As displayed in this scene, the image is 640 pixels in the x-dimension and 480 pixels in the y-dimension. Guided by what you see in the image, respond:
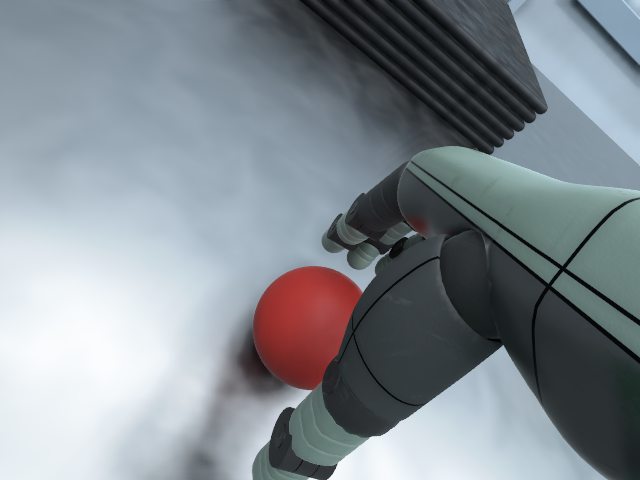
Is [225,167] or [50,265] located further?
[225,167]

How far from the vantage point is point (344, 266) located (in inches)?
11.41

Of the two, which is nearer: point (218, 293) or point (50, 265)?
point (50, 265)

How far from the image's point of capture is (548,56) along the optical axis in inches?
53.13

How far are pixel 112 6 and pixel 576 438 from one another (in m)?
0.394

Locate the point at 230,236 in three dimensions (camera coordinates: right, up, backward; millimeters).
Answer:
(-61, 2, -247)

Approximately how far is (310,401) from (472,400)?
0.713ft

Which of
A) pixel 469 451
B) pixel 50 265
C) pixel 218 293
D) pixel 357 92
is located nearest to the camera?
pixel 50 265

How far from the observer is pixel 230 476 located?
0.578ft

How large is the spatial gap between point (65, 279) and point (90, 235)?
0.028m

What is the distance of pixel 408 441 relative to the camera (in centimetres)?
24.0

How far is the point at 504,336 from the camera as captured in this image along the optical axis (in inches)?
3.07

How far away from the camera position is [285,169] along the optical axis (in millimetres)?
311

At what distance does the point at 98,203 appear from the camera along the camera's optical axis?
210 mm

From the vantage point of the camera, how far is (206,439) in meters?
0.179

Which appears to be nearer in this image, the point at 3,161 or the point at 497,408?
the point at 3,161

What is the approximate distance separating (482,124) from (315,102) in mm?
304

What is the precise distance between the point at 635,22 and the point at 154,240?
1.667m

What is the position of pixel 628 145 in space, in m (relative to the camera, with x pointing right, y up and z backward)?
(1.275, 0.390, -1.489)

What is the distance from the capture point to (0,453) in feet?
0.459

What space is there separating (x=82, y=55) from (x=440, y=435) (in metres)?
0.372

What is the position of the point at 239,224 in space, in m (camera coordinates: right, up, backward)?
(-0.057, 0.011, -0.256)

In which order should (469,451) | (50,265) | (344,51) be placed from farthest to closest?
(344,51) → (469,451) → (50,265)
